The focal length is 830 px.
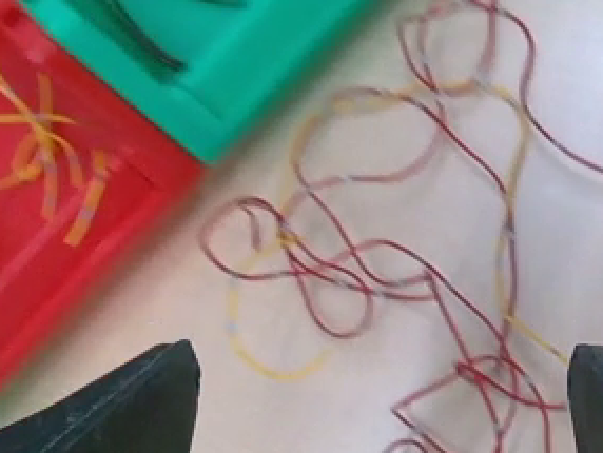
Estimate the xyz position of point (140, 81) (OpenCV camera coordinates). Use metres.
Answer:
(-0.051, -0.046, 0.276)

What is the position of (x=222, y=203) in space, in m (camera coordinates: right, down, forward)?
(-0.030, -0.009, 0.326)

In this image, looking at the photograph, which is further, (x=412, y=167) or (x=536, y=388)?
(x=412, y=167)

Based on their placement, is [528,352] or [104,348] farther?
[104,348]

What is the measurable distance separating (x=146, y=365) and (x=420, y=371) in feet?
0.57

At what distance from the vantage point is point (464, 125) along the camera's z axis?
0.982 feet

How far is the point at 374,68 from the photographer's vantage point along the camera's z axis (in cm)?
31.4

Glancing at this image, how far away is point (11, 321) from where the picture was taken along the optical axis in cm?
30.1

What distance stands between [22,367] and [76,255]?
52 mm

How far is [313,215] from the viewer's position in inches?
12.32

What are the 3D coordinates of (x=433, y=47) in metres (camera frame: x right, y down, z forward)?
(0.050, -0.067, 0.308)

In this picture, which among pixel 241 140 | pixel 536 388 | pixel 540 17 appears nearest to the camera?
pixel 536 388

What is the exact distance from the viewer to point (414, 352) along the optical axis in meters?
0.29

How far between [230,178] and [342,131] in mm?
47

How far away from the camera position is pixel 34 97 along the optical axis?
35.0 centimetres

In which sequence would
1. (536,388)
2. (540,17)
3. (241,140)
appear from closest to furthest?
1. (536,388)
2. (540,17)
3. (241,140)

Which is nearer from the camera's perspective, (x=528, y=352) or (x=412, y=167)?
(x=528, y=352)

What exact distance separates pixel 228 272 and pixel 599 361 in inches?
8.16

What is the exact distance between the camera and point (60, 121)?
1.128 ft

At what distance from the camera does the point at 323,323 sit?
305mm

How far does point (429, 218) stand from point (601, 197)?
6.2cm

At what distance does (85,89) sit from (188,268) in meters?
0.08

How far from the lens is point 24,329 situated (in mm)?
302
